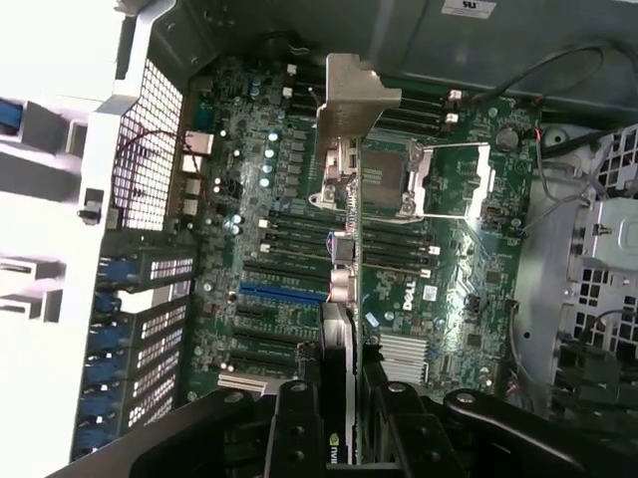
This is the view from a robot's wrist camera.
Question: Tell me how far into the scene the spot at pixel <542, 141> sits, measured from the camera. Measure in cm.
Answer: Approximately 35.4 cm.

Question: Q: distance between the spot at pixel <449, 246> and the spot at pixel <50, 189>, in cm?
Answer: Approximately 36.2 cm.

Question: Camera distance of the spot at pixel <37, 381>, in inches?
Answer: Approximately 14.5 in.

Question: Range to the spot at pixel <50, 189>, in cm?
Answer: Approximately 35.1 cm.

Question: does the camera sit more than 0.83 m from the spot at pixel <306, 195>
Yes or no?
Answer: No.

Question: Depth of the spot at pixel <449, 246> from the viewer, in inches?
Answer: Approximately 13.7 in.

